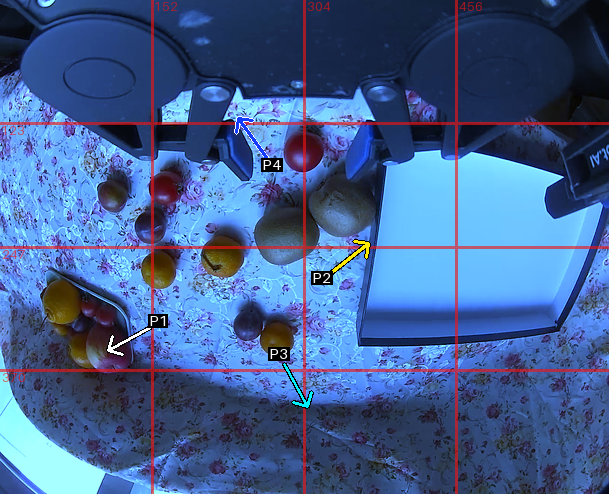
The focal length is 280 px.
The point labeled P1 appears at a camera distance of 311 mm.
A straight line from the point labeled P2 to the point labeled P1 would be 364 mm long.
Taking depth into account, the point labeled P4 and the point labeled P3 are 419 mm apart.
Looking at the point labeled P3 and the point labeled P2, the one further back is the point labeled P3.
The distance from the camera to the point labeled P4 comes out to 233 mm.
